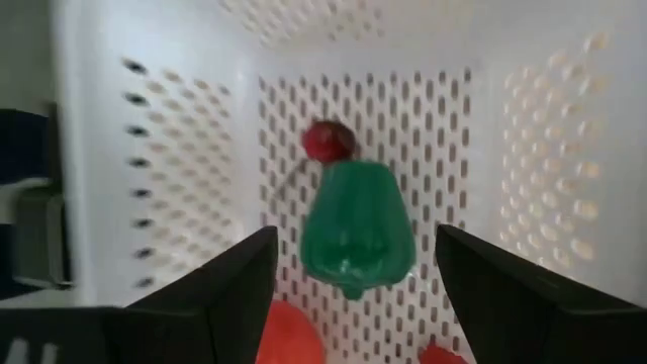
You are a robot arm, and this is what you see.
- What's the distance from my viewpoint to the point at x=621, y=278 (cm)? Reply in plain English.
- From where the picture was taken, the point at x=621, y=278 is about 7.5 centimetres away.
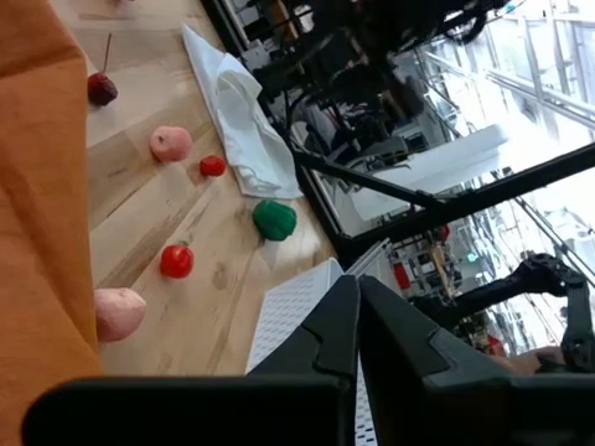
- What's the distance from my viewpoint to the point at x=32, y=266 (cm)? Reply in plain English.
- From where the picture was taken, the point at x=32, y=266 is about 18.4 centimetres away.
